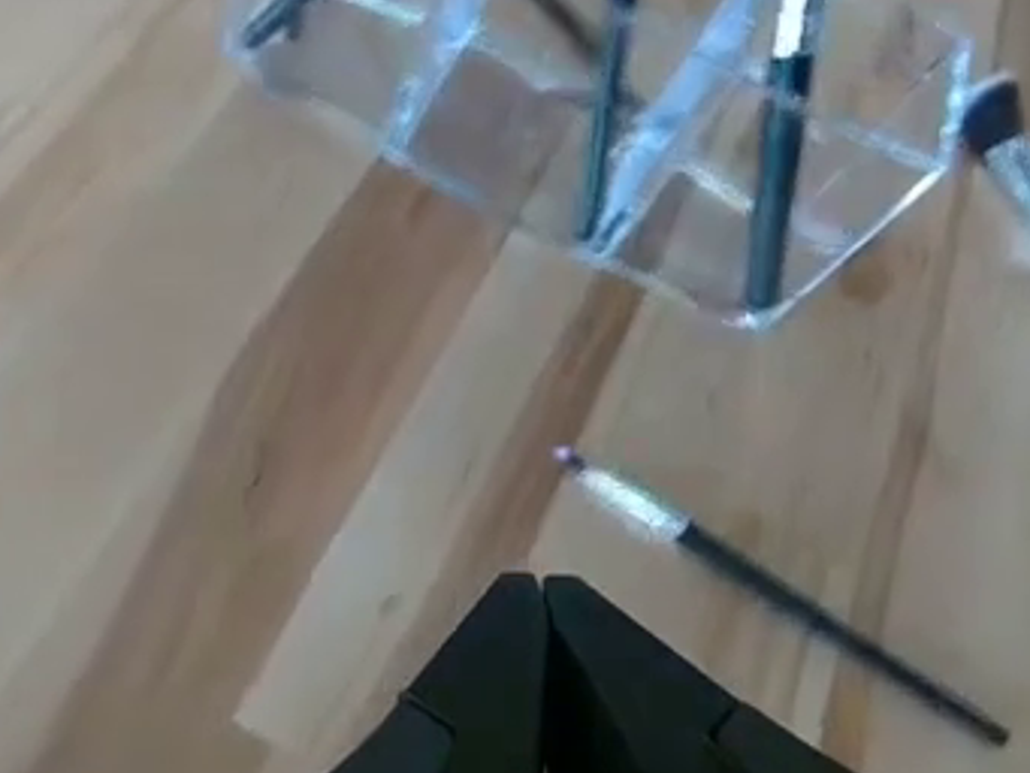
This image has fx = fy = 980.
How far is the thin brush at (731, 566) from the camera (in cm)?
26.5
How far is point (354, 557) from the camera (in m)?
0.234
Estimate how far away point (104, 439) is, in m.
0.228
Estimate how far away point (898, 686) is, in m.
0.262
